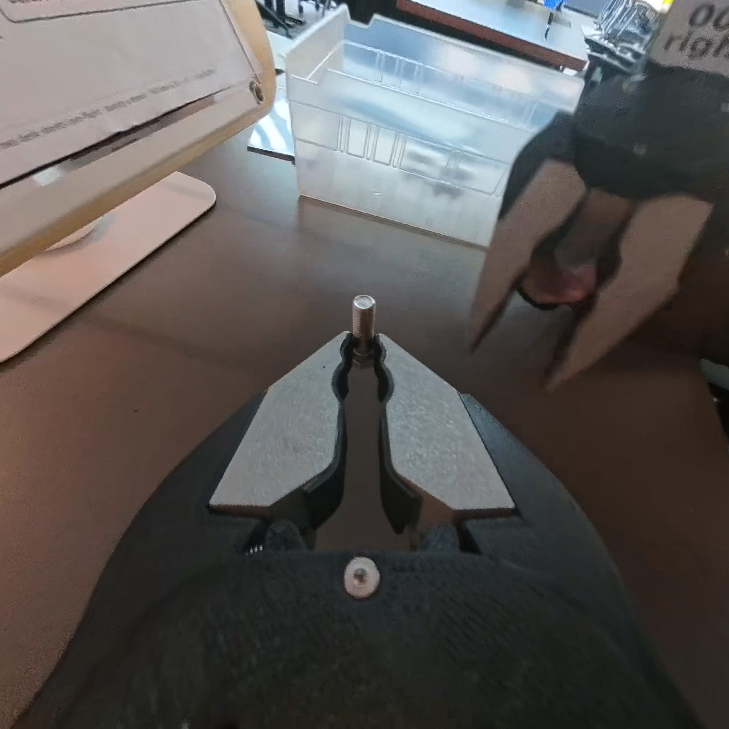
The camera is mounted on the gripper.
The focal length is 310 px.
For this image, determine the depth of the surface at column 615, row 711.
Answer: 1.5 inches, roughly.
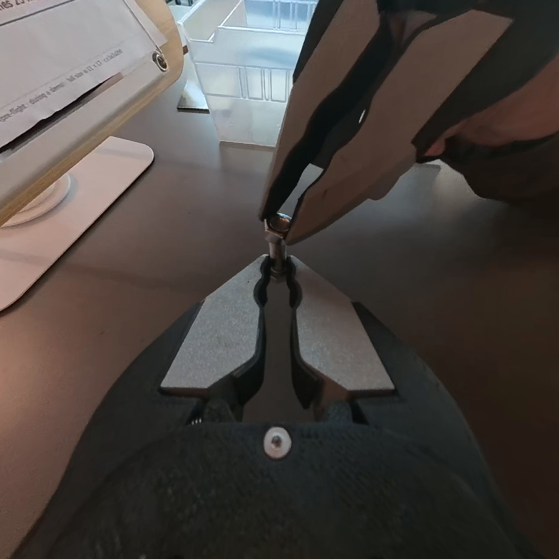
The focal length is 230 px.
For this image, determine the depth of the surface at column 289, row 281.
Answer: 4.8 inches, roughly.
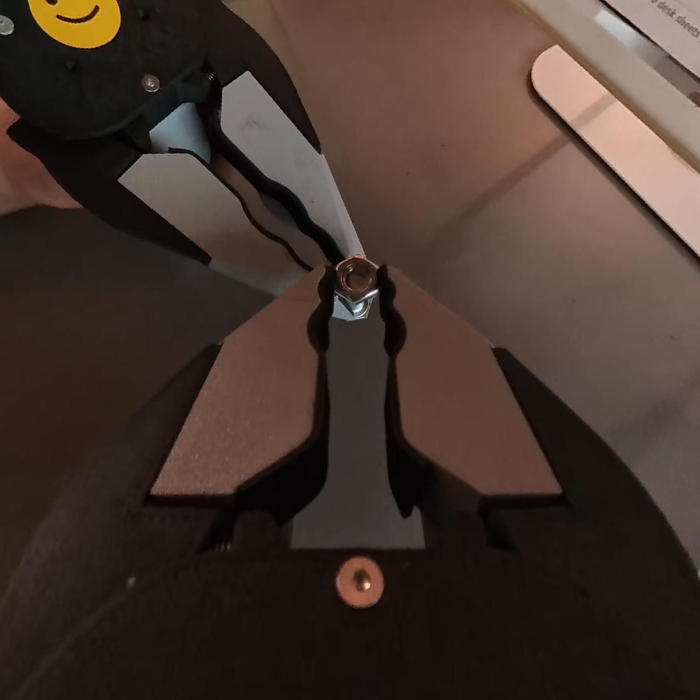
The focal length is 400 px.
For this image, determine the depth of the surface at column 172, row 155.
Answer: 5.4 inches, roughly.
